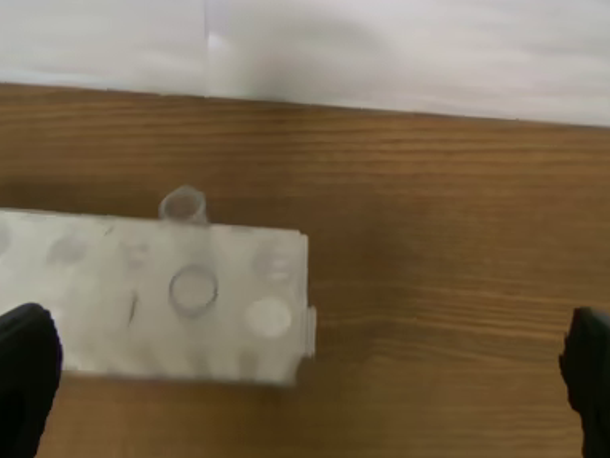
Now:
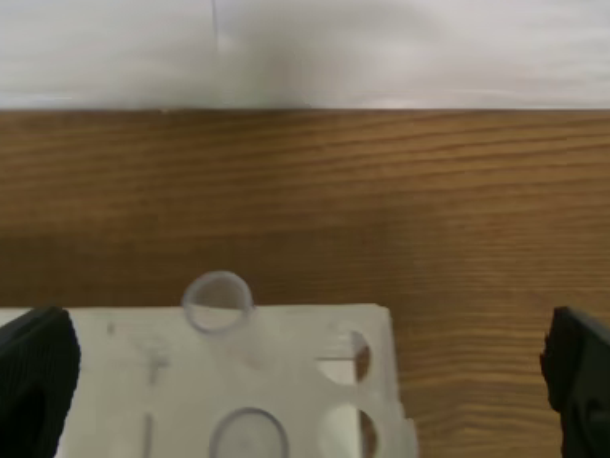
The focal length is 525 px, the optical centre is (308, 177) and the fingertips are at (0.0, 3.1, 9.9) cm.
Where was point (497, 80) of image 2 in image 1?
[436, 90]
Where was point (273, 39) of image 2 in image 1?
[253, 44]
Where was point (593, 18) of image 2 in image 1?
[515, 46]
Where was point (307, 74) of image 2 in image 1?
[280, 74]
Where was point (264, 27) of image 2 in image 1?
[245, 35]
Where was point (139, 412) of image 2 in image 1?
[127, 288]
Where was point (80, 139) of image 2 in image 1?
[92, 111]
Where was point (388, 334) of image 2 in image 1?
[305, 253]
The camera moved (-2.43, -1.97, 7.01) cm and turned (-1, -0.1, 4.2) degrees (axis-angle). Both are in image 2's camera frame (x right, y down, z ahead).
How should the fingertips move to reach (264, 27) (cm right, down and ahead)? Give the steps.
In image 1: (245, 35)
Lens distortion: small
With the camera's turn undone = (245, 35) rotated by (1, 0.1, -4.2) degrees = (235, 30)
Disparity in x = 235 - 264 = -29 px
Pixels from centre = 235 - 308 = -73 px
Depth = (focal length × move right - pixels from centre × move ahead) / disparity = (525 × (-2.43) - (-73) × 7.01) / (-29) = (-1275.75 - (-511.73)) / (-29) = -764.02 / (-29) = 26.3 cm
Right of the camera = (x - centre x) × depth / focal length = (264 - 308) × 26.3 / 525 = -2.2 cm
Down from the camera = (y - centre y) × depth / focal length = (27 - 177) × 26.3 / 525 = -7.5 cm
Offset = (right, down, depth) - fingertips = (-2.2, -7.5, 26.3) - (0.0, 3.1, 9.9) = (-2.2, -10.6, 16.4) cm
Is that point where the fingertips would close? no
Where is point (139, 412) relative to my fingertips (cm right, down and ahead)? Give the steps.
In image 1: (127, 288)
Lens distortion: small
With the camera's turn undone = (127, 288) rotated by (1, 0.1, -4.2) degrees = (137, 291)
Disparity in y = 291 - 412 = -121 px
Pixels from centre = 291 - 177 = 114 px
Depth = (focal length × move down - pixels from centre × move ahead) / disparity = (525 × (-1.97) - 114 × 7.01) / (-121) = (-1034.25 - 799.14) / (-121) = -1833.39 / (-121) = 15.2 cm
Right of the camera = (x - centre x) × depth / focal length = (139 - 308) × 15.2 / 525 = -4.9 cm
Down from the camera = (y - centre y) × depth / focal length = (412 - 177) × 15.2 / 525 = 6.8 cm
Offset = (right, down, depth) - fingertips = (-4.9, 6.8, 15.2) - (0.0, 3.1, 9.9) = (-4.9, 3.7, 5.3) cm
Is that point where the fingertips would close? no
